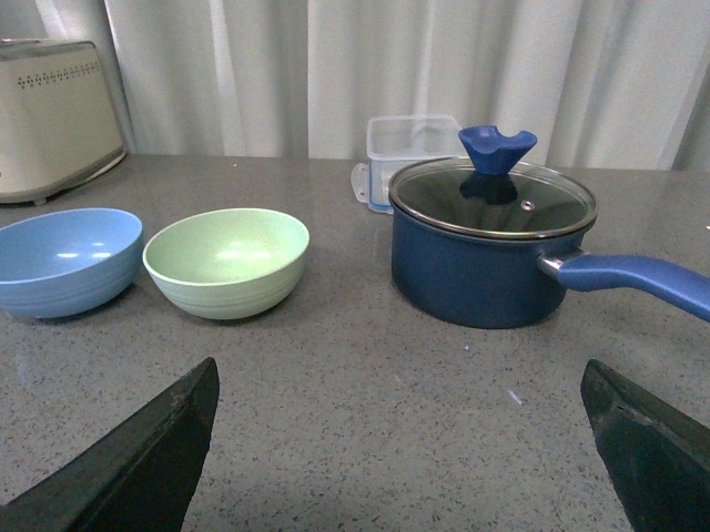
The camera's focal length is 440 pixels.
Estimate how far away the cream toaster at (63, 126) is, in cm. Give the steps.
Real size ≈ 20.3 cm
Opposite edges: (63, 41), (63, 190)
Apparent size = 190 − 41 = 149 px
Depth = focal length × real size / apparent size = 440 × 20.3 / 149 = 59.9 cm
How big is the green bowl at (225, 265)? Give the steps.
Real size ≈ 12.3 cm
Opposite edges: (144, 263), (304, 263)
Apparent size = 304 − 144 = 160 px
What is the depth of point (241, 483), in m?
0.24
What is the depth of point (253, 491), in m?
0.24
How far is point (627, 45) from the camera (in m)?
0.62
